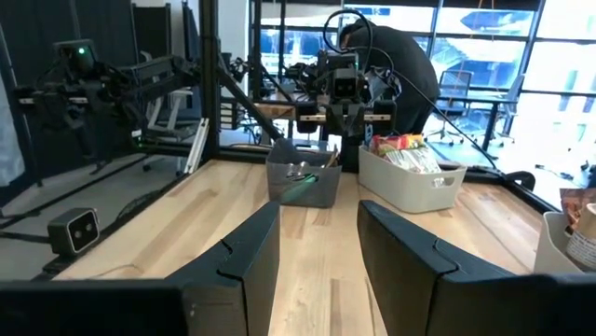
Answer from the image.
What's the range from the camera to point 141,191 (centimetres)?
Around 256.9 centimetres.
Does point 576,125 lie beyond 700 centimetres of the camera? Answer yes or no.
No.
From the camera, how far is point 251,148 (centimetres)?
Around 83.2 centimetres.
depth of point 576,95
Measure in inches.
Around 153.9 inches.
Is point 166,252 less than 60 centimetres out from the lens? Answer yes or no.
Yes.
